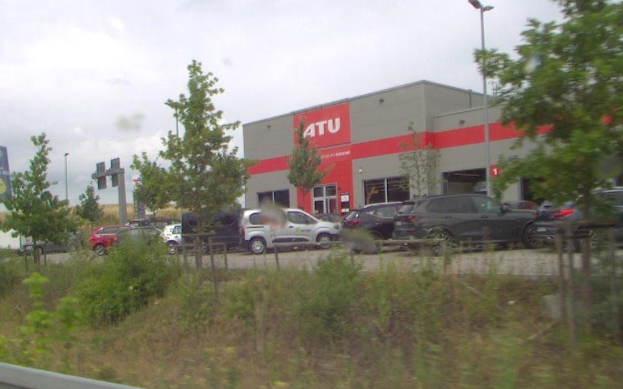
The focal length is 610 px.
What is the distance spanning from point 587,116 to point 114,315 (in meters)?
13.8

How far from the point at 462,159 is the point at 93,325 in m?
27.1

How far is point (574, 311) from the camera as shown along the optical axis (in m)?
8.59

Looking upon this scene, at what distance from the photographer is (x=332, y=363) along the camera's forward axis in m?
11.0

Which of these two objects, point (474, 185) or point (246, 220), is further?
point (474, 185)

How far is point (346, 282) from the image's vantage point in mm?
11655

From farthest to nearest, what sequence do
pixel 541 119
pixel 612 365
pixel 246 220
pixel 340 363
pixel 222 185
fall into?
1. pixel 246 220
2. pixel 222 185
3. pixel 340 363
4. pixel 541 119
5. pixel 612 365

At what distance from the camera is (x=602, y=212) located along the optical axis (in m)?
8.96

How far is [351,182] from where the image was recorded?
43.0m

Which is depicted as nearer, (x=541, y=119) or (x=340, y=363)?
(x=541, y=119)

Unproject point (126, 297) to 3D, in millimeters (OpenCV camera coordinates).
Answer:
(-5231, 2795, 16753)

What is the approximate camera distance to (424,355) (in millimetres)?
10056

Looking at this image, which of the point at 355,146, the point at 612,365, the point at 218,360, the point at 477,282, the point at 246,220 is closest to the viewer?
the point at 612,365

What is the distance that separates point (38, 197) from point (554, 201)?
61.6 ft

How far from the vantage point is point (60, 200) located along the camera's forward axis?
23970 mm

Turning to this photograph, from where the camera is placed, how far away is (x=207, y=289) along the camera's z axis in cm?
1465

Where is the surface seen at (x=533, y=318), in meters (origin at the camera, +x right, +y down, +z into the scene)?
(3.66, 1.98, 10.19)

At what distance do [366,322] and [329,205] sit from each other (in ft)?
103

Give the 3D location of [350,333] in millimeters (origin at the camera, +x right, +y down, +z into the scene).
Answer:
(726, 2514, 11328)

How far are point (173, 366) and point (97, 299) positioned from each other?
518 cm

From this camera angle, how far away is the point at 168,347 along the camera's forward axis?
13666mm

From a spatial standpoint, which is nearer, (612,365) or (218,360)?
(612,365)

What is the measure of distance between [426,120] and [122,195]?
128ft
